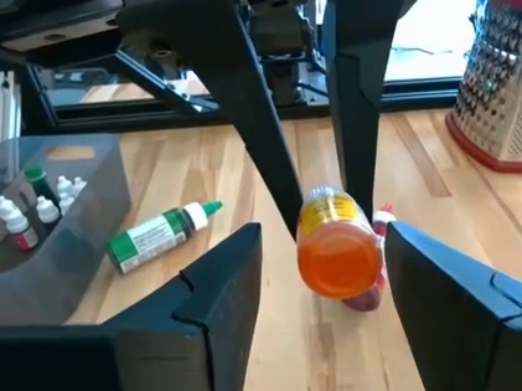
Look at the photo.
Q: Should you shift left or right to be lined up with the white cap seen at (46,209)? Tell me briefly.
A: The answer is left.
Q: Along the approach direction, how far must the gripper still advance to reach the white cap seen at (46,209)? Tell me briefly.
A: About 27.2 cm, forward only.
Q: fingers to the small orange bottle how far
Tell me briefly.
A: 2.0 cm in a straight line.
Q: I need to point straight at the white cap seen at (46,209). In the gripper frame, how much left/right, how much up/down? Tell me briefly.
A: It's 26.2 cm left and 12.1 cm down.
